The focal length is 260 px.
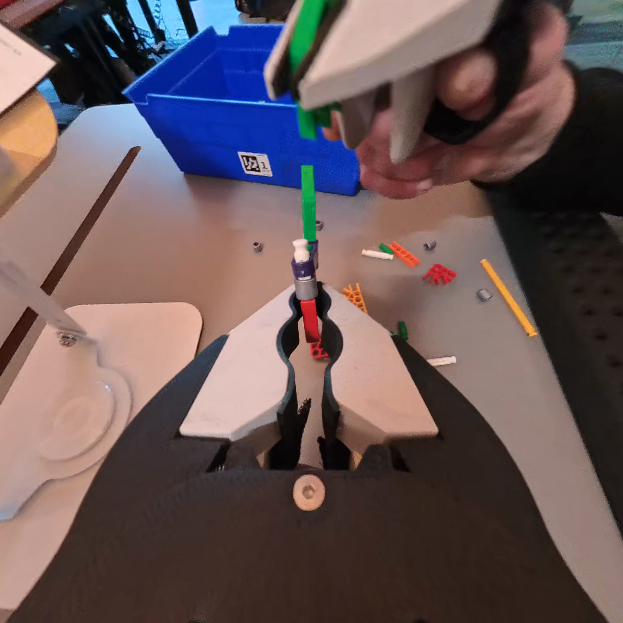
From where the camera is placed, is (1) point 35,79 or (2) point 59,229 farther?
(2) point 59,229

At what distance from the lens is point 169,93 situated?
34.6cm

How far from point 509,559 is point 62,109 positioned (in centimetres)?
387.6

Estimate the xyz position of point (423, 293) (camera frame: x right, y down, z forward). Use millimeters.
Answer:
(112, -18, 260)

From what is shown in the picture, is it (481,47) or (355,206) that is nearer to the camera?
(481,47)

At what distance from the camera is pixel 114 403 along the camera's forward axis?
0.724 feet

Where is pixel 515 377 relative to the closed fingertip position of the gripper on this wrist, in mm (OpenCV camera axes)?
(168, 70, 63)

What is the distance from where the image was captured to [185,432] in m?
0.06

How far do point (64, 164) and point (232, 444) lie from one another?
0.59 m

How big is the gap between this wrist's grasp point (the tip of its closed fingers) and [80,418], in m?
0.23

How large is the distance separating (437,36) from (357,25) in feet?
0.08

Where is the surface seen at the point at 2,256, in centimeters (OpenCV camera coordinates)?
(-17.6, -3.2, 14.9)

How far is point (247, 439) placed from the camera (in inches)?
2.53

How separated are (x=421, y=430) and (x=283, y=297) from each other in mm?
75

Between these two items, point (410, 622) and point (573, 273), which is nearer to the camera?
point (410, 622)

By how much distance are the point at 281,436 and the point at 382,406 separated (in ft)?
0.10

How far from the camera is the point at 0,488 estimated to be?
0.20m

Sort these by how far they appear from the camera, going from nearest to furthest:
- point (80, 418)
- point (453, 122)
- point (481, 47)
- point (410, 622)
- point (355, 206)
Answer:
point (410, 622) → point (481, 47) → point (453, 122) → point (80, 418) → point (355, 206)

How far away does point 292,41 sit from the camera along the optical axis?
6.9cm

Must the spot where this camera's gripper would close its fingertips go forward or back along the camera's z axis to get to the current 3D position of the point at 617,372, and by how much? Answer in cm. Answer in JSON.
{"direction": "forward", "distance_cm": 4.0}

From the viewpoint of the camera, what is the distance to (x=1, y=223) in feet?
1.20

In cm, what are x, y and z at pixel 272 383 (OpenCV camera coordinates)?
(-1.1, 2.1, 7.6)

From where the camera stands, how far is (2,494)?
0.647 feet

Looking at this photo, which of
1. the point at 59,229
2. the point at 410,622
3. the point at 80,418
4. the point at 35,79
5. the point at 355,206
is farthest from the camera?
the point at 59,229

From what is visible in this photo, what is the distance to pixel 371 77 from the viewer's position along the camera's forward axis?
2.80 inches

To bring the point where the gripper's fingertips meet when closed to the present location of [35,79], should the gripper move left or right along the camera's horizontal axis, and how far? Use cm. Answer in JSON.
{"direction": "left", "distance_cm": 15.9}

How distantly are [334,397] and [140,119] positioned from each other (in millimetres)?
641
